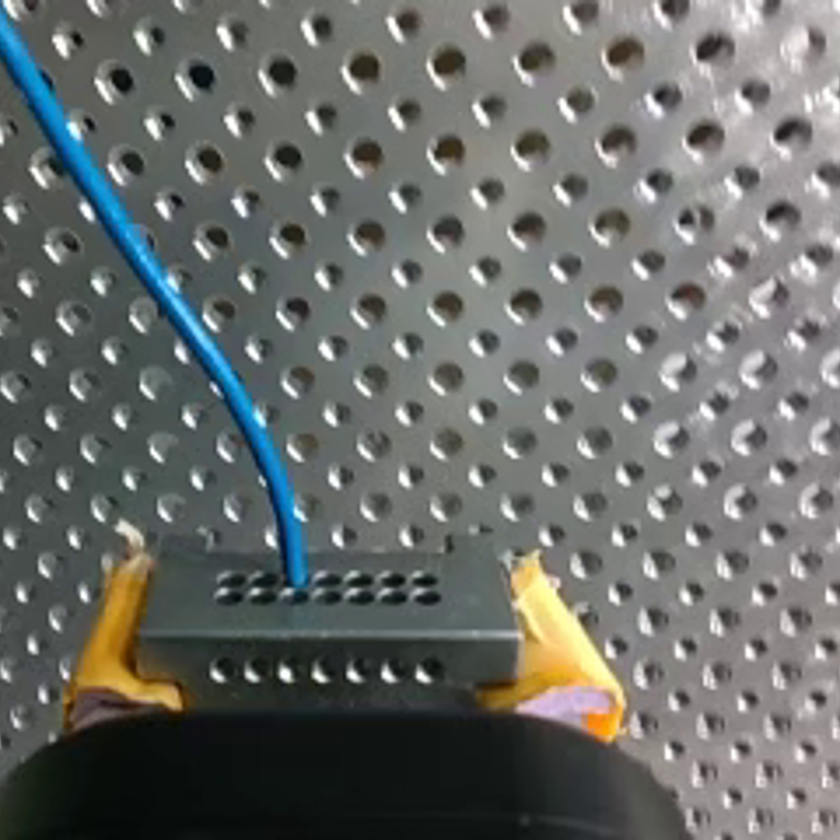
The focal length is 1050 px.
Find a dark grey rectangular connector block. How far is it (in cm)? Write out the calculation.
Position in the image: (390, 638)
Edge pixels: (141, 623), (516, 623)
Span in pixels = 516 - 141 = 375 px
True span ~ 4.0 cm
Distance = focal length * true span / span in pixels = 1050 * 4.0 / 375 = 11.2 cm
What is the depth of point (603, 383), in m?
0.284
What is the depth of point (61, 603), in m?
0.331
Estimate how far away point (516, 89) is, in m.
0.250
